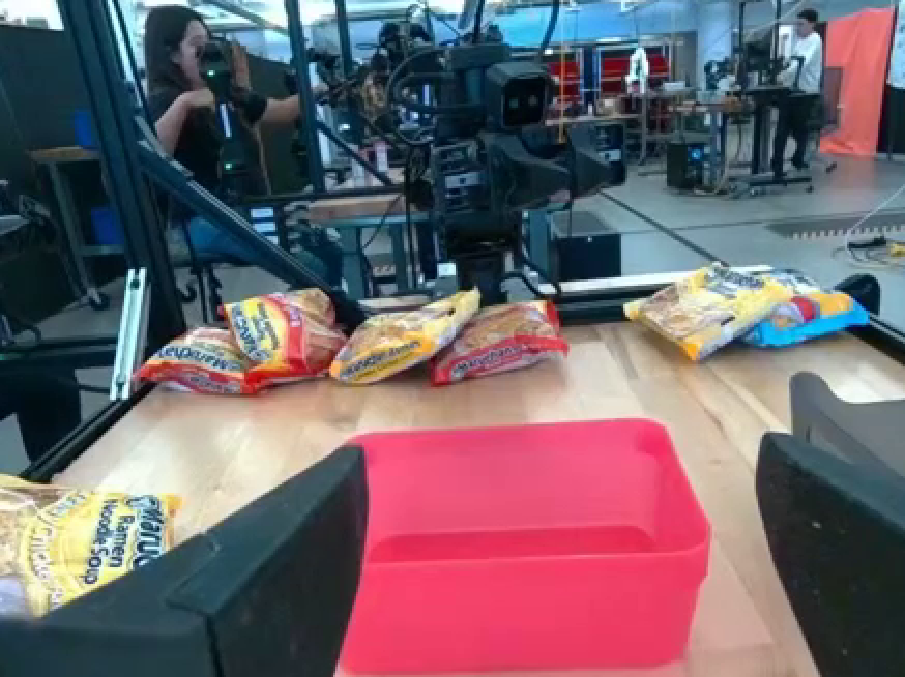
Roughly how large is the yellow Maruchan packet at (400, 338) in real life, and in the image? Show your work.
True size ~ 14.8 cm
Edges: (331, 366), (477, 307)
Apparent size = sqrt((477 - 331)**2 + (366 - 307)**2) = 157 px
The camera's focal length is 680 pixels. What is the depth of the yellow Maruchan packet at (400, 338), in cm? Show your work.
Distance from the camera = focal length * true size / apparent size = 680 * 14.8 / 157 = 64.1 cm
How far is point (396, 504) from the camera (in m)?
0.399
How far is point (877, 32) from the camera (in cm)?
429.7
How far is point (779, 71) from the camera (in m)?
4.440
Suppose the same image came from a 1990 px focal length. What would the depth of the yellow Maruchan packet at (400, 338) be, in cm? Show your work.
Distance from the camera = focal length * true size / apparent size = 1990 * 14.8 / 157 = 187.6 cm
